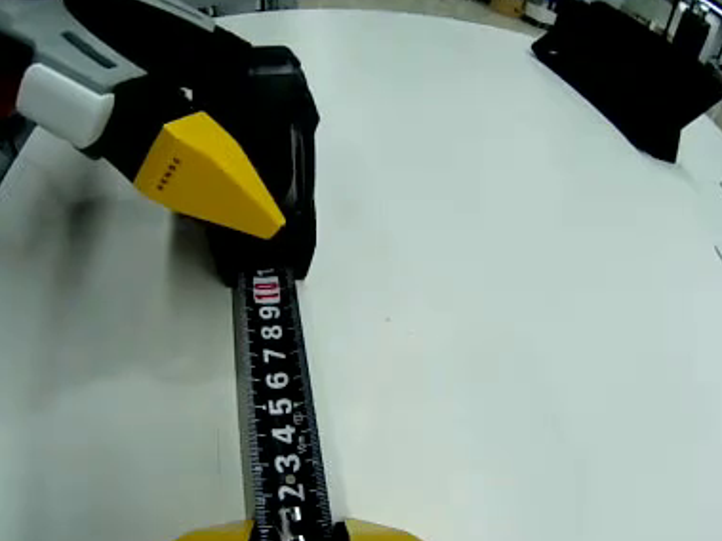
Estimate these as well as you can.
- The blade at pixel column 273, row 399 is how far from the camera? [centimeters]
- 12.8 cm.
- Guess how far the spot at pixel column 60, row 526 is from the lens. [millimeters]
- It's 93 mm away.
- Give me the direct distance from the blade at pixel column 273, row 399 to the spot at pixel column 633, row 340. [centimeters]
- It comes to 19.0 cm.
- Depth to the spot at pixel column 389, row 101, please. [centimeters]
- Around 29.1 cm.
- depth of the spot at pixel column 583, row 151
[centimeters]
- Depth: 30.1 cm.
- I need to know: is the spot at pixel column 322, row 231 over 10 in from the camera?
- no
